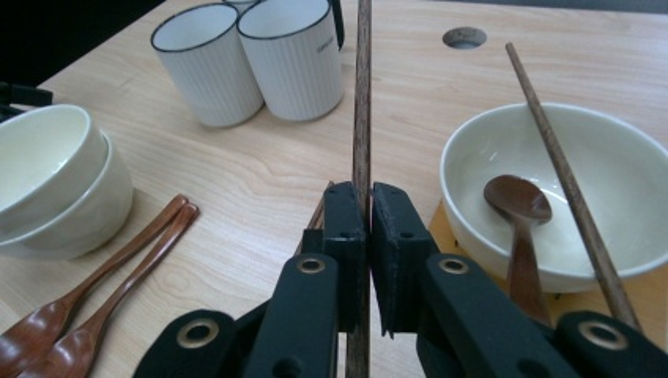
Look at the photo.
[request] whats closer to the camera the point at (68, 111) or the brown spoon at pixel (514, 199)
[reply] the brown spoon at pixel (514, 199)
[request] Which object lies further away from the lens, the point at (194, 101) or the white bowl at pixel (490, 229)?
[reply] the point at (194, 101)
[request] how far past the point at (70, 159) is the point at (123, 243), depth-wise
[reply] 6.2 cm
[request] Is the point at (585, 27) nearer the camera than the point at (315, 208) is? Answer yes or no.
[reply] no
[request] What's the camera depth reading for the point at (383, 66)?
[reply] 39.1 cm
